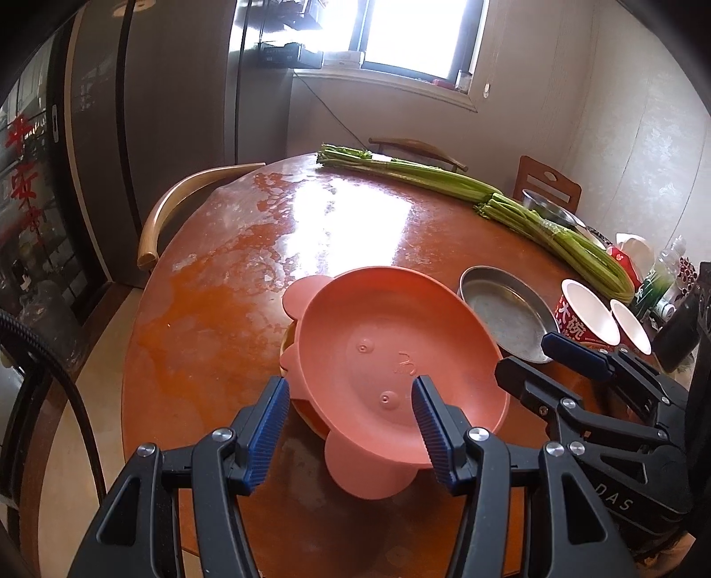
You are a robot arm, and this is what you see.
Operator: If I'm looking through this camera, how far away is the round wooden table near column 213, row 320?
Robot: That's 20.7 cm.
Operator: the pink bear-shaped plate near column 391, row 356 vs pixel column 566, row 299, which is further away
Robot: I think pixel column 566, row 299.
Operator: Report the depth value at pixel column 270, row 154.
Robot: It's about 100.7 cm away.
Operator: What is the depth value of pixel column 356, row 486?
Robot: Close to 10.8 cm.
Operator: Is the distance from the camera to pixel column 503, row 264 greater than the distance to pixel column 268, row 312?
Robot: Yes.
